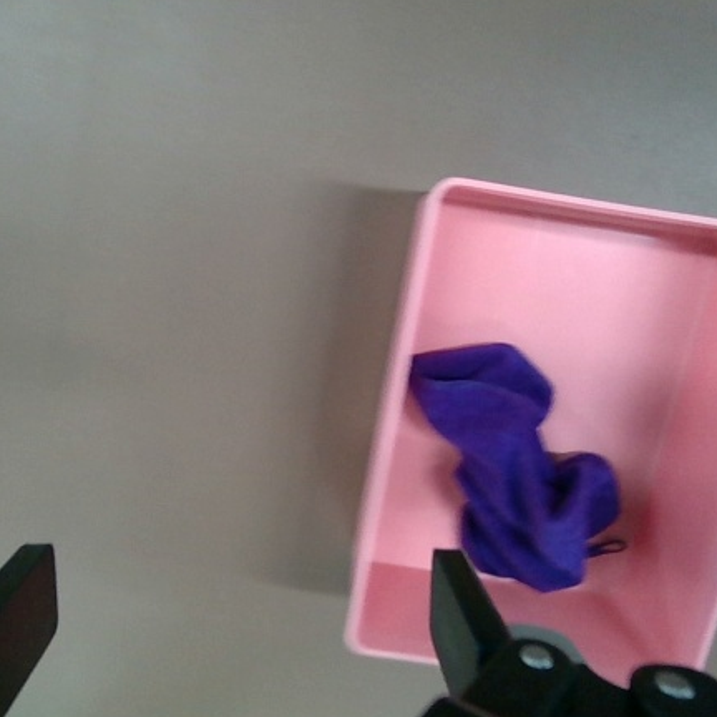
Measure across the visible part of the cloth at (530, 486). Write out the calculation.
Real span ≈ 19.5 cm
Endpoints: (482, 344), (565, 588)
Apparent span = √((565 - 482)² + (588 - 344)²) = 258 px
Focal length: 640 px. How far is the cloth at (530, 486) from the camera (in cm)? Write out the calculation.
Distance from the camera = focal length × real span / apparent span = 640 × 19.5 / 258 = 48.4 cm
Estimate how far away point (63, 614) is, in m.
0.557
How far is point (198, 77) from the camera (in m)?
0.451
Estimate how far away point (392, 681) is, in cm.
55.9
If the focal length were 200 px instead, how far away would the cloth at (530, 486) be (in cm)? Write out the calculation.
Distance from the camera = focal length × real span / apparent span = 200 × 19.5 / 258 = 15.1 cm
